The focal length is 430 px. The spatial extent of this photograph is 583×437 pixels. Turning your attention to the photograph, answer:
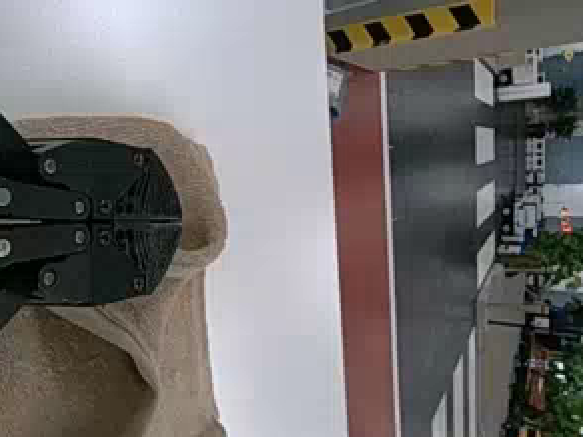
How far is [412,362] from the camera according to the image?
3586 mm

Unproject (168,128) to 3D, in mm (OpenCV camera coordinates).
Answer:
(-72, -53, 262)

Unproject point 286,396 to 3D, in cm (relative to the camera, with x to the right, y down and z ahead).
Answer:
(-0.4, 16.7, 40.7)

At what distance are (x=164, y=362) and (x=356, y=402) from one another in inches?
105.01

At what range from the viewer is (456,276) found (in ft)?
16.273

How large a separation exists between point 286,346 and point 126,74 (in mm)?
266

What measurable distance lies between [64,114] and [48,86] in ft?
0.049

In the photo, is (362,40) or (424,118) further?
(424,118)

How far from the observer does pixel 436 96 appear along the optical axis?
161.48 inches

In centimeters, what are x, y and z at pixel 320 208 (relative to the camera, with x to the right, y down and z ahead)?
(3.1, -1.0, 45.0)

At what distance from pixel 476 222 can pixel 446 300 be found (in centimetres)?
187.9

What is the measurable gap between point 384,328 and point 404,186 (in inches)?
43.29

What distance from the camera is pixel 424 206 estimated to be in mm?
3810

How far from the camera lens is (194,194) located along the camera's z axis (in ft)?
0.897

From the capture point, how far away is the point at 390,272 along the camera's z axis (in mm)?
3125

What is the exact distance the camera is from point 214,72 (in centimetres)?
31.9

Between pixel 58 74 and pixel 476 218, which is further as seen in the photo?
pixel 476 218

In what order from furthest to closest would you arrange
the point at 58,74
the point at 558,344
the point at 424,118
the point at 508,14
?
1. the point at 558,344
2. the point at 424,118
3. the point at 508,14
4. the point at 58,74

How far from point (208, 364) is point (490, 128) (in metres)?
7.848

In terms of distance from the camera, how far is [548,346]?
10.884m

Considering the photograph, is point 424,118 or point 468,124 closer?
point 424,118

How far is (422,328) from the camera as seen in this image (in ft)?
12.615

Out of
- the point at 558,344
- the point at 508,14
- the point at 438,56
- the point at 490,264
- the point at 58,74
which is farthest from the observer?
the point at 558,344
